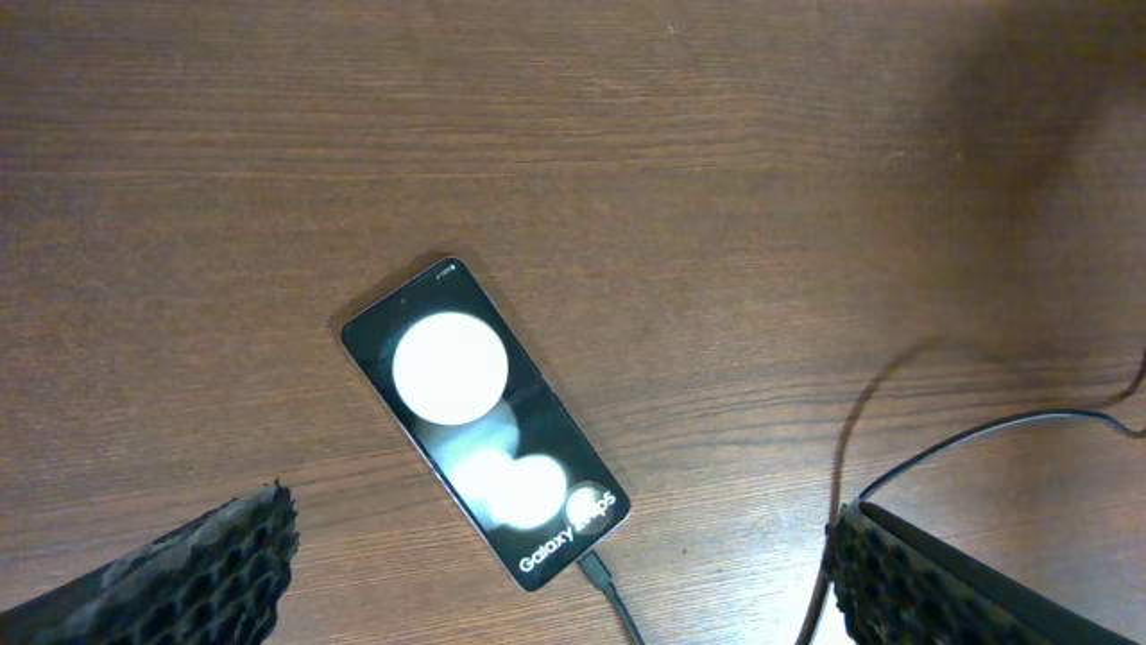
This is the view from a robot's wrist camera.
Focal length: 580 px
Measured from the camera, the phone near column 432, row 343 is 11.4 inches away.
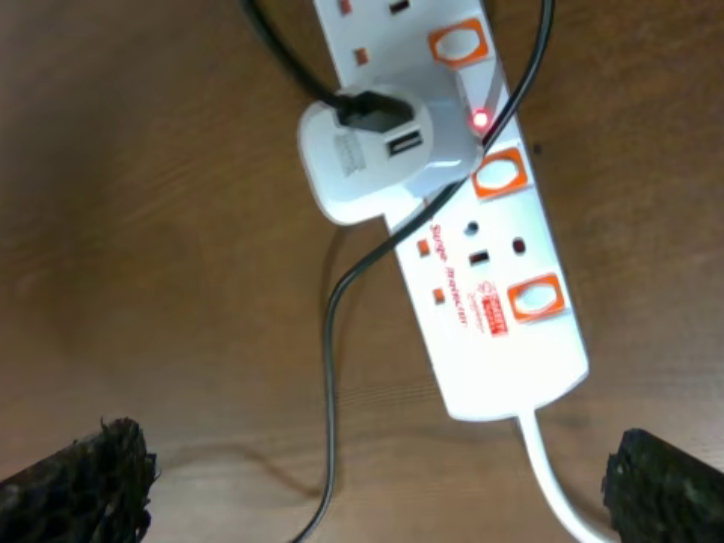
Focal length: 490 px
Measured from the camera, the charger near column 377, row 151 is 7.1 inches away.
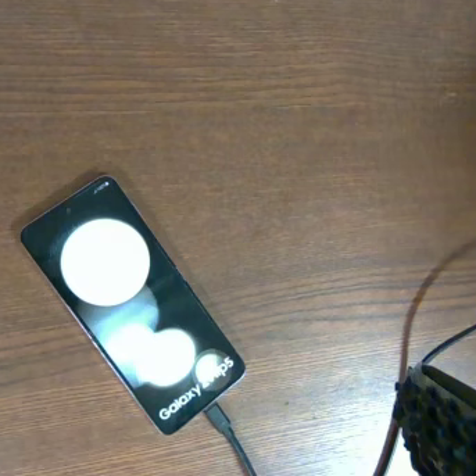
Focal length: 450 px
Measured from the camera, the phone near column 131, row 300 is 11.5 inches away.
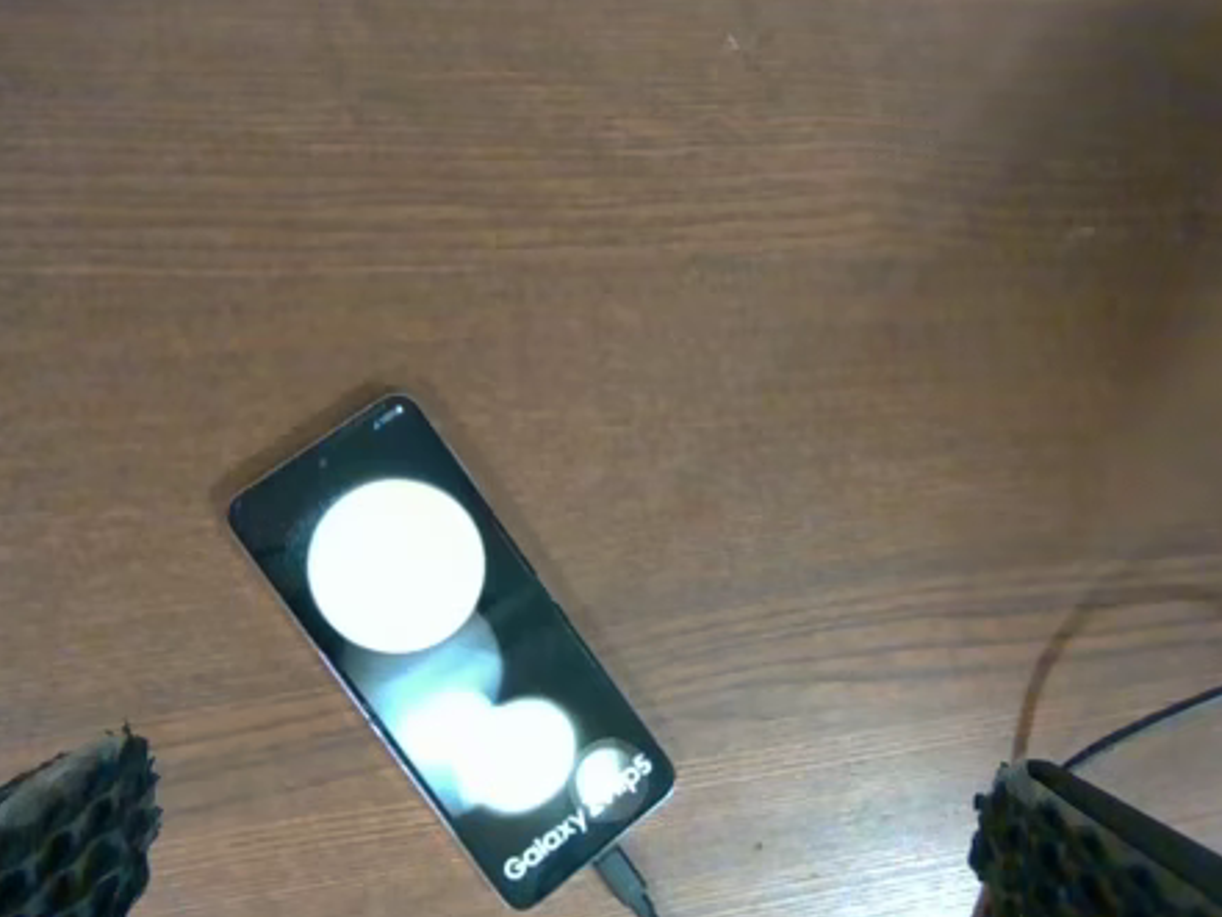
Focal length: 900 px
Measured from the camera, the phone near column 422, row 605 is 11.5 inches away.
